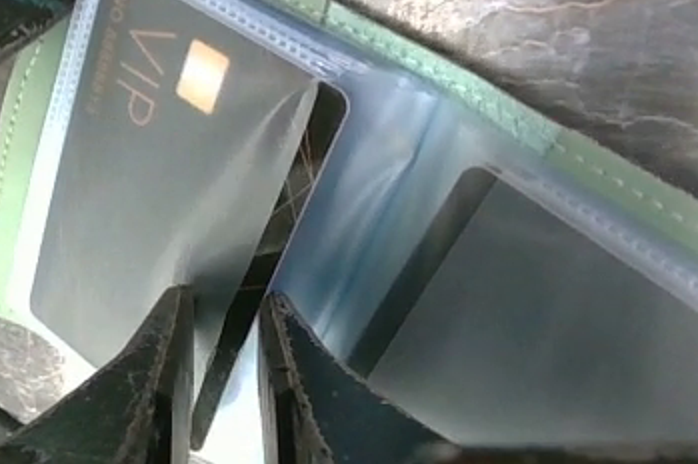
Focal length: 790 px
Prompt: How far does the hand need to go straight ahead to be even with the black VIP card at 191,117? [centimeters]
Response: 2.2 cm

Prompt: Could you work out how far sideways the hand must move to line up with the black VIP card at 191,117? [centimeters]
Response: 0.5 cm left

